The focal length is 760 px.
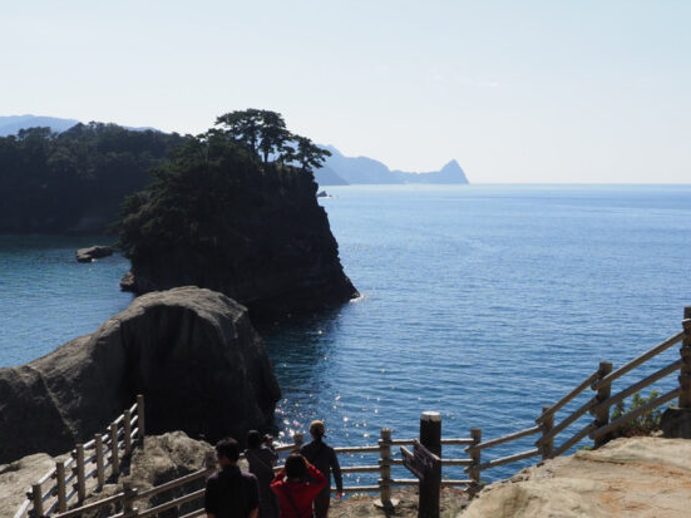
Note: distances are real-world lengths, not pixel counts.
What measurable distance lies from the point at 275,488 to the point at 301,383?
120 ft

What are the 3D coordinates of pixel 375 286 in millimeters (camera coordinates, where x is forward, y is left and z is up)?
(79530, -2860, -2965)

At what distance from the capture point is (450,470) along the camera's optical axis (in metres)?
28.7

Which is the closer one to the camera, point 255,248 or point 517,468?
point 517,468

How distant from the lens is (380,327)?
191 feet

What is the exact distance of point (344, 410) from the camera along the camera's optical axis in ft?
127

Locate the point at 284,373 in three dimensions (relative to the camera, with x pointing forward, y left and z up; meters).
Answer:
(46.66, 3.89, -7.14)

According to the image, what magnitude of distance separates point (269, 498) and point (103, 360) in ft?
56.2

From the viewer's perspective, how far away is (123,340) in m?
29.2

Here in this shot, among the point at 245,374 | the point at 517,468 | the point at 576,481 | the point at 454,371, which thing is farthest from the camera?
the point at 454,371

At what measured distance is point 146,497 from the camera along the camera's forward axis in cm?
1237

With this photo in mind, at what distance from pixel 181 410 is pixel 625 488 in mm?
26895

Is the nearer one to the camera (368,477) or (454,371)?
(368,477)

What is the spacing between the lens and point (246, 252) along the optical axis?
70651 mm

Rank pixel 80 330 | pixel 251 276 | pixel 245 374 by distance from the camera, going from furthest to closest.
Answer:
pixel 251 276 → pixel 80 330 → pixel 245 374

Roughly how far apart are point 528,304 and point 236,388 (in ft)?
124

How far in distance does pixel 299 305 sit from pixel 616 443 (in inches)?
2338

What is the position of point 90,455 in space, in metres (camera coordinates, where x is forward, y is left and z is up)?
(14.63, 5.16, -4.01)

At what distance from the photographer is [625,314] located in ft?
204

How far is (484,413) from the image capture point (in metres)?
36.7

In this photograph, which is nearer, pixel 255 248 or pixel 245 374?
pixel 245 374

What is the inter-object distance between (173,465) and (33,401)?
9.26 m

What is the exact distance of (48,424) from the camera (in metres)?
23.3
